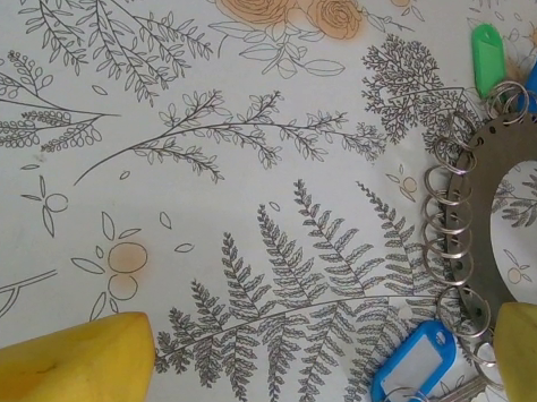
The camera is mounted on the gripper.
> does the blue tag seen at (x=423, y=359) fall within 20 cm of gripper tips
A) No
B) Yes
B
> Going 24 cm along the direction the fingers point: short of the green tag seen at (x=488, y=59) still?
A) Yes
B) No
B
> Which side would I find the green tag seen at (x=488, y=59) on relative to my fingers, left or right?
A) left
B) right
B
> Looking through the gripper camera, what's the vertical distance between the gripper's aim line and the green tag seen at (x=488, y=59), in centimetres?
1.9 cm up
